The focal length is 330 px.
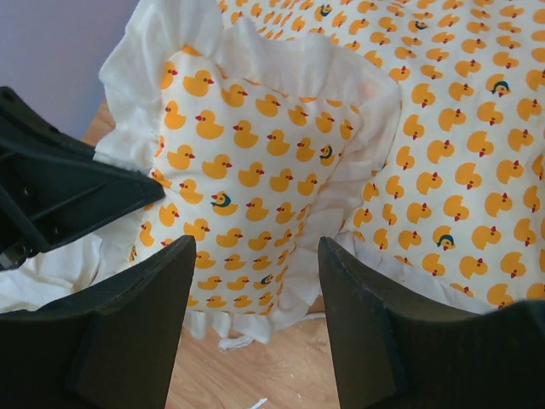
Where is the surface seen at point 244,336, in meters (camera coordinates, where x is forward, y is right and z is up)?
(0.396, -0.030, -0.162)

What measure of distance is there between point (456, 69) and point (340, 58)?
0.080 m

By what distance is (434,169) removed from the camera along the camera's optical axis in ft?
0.715

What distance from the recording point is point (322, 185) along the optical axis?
0.807ft

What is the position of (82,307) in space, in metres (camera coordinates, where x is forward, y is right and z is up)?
(0.072, -0.041, -0.023)

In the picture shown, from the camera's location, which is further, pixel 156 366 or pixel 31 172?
pixel 31 172

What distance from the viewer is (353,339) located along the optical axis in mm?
90

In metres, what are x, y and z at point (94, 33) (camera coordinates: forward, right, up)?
(0.655, -0.350, 0.336)

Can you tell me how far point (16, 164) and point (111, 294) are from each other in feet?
0.543

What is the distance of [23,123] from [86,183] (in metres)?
0.051

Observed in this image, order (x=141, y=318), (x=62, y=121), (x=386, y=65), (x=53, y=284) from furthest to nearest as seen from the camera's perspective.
(x=62, y=121)
(x=53, y=284)
(x=386, y=65)
(x=141, y=318)

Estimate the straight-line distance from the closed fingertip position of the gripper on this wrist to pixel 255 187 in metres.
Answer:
0.065

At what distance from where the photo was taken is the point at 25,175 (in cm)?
19.9

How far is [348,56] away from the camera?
0.234 metres

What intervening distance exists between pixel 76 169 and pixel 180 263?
4.83 inches

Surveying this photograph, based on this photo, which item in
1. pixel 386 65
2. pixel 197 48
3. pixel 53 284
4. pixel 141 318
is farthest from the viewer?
pixel 53 284

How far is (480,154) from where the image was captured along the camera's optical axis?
8.03 inches

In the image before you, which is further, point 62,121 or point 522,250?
point 62,121

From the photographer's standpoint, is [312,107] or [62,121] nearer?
[312,107]

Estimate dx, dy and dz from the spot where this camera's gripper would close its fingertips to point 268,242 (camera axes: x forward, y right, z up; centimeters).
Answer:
(8.3, 0.5, -0.9)

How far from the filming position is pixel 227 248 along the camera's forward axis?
0.728ft

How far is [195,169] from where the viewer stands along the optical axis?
0.198 m

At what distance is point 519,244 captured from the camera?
0.205 meters

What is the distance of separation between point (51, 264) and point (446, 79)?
0.593 metres

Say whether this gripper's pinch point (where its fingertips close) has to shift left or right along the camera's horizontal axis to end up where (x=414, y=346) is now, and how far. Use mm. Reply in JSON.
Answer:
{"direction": "right", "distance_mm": 30}

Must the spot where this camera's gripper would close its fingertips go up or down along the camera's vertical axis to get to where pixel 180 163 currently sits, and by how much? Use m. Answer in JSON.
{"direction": "up", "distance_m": 0.043}

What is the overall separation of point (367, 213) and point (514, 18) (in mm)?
179
